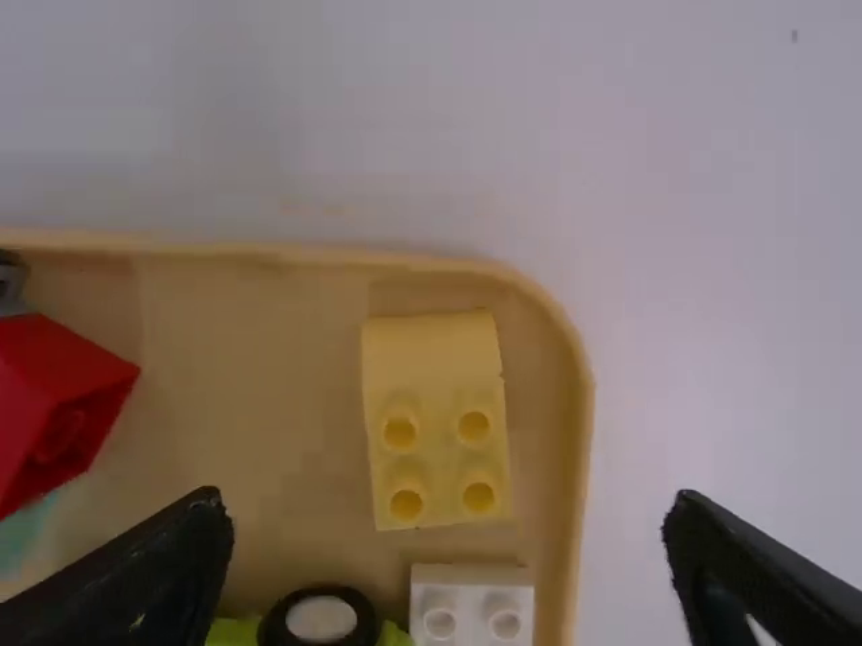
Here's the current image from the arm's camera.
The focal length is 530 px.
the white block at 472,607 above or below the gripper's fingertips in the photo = below
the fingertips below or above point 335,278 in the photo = below
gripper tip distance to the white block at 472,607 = 5.4cm
